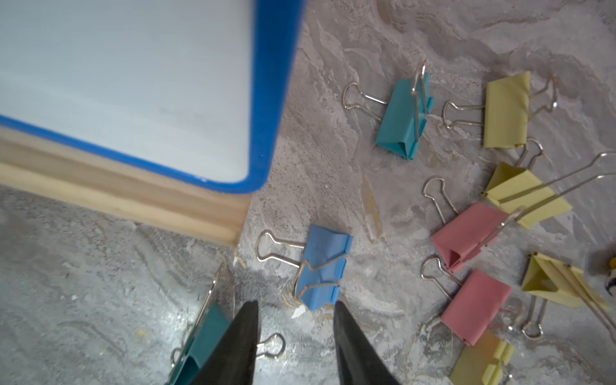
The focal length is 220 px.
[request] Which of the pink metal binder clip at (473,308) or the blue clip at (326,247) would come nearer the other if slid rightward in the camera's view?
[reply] The blue clip
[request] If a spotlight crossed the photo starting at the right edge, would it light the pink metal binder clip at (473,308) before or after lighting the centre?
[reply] Before
